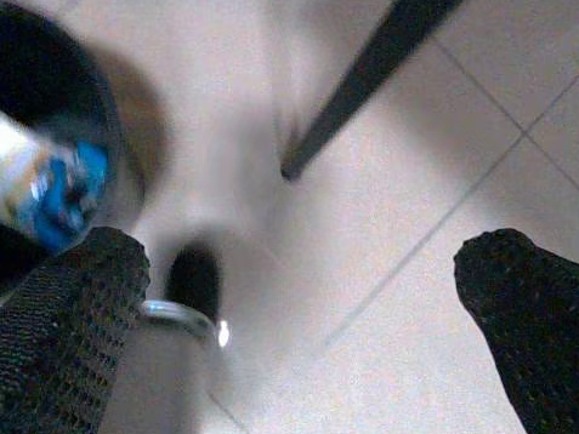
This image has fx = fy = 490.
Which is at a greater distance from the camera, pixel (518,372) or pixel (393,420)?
Of pixel (518,372) and pixel (393,420), the more distant from the viewpoint is pixel (393,420).

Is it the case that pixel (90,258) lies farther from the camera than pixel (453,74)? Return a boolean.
False

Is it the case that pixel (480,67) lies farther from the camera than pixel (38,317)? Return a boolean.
True

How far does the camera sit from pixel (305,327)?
From where the picture was taken, pixel (305,327) is about 619 mm away.

